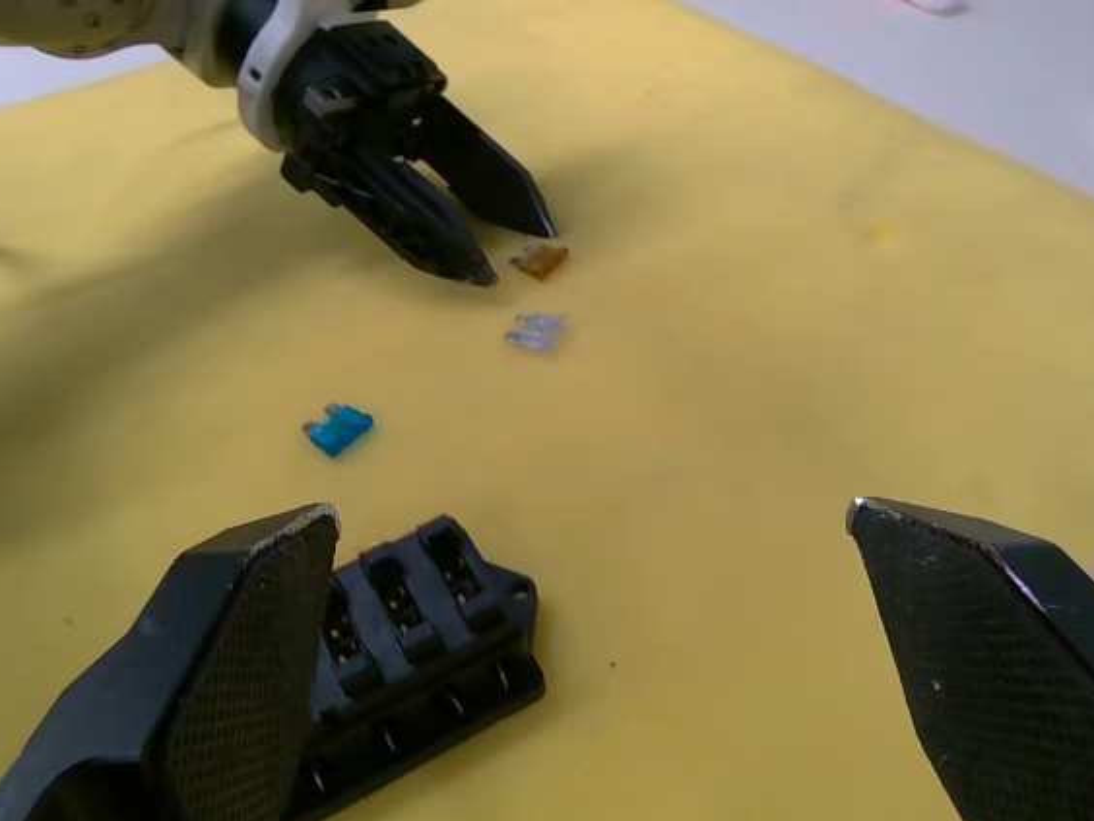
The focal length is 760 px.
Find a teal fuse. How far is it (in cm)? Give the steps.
Pixel: (330, 435)
Edge pixels: (314, 446), (357, 409)
Size in the image = √((357 - 314)² + (446 - 409)²) = 57 px
Actual size ≈ 1.9 cm
Distance = focal length × actual size / size in the image = 760 × 1.9 / 57 = 25.3 cm
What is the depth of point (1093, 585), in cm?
7.0
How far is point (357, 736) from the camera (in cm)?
17.6
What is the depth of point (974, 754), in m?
0.077
